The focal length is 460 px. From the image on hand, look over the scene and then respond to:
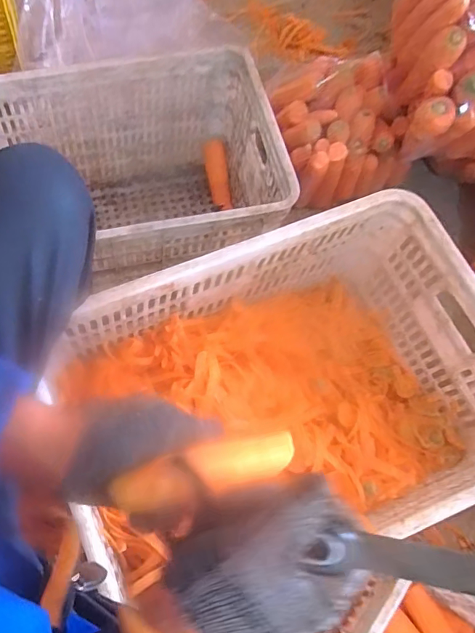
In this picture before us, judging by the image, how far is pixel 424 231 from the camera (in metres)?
0.75

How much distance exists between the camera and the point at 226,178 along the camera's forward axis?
1.03m

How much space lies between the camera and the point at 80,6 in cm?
110.1

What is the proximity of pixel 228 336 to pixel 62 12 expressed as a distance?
882 millimetres

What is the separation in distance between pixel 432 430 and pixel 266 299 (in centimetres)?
34.1

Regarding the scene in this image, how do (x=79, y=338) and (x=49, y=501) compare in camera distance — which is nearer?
(x=49, y=501)

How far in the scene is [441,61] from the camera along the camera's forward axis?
33.81 inches

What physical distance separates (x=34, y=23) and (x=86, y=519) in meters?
1.06

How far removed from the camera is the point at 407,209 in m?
0.75

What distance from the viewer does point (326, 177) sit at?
0.96 meters

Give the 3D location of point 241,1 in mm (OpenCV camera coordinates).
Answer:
(-26, -830, 1384)

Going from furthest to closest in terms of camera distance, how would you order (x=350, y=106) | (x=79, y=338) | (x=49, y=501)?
(x=350, y=106) > (x=79, y=338) > (x=49, y=501)

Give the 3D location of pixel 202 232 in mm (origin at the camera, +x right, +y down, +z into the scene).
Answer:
(-71, -123, 748)

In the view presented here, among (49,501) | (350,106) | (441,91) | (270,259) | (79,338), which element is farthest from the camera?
(350,106)

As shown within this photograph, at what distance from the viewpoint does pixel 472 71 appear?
882 mm

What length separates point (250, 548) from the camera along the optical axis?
0.791 ft

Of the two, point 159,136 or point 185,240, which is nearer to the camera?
point 185,240

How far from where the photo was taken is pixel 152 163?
106.4cm

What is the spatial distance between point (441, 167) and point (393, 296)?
0.45m

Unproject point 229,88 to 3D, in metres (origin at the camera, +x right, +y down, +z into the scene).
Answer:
(-0.039, -0.415, 0.935)

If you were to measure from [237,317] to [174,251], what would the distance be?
0.496 ft

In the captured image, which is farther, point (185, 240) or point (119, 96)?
point (119, 96)

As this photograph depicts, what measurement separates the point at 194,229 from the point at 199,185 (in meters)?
0.38
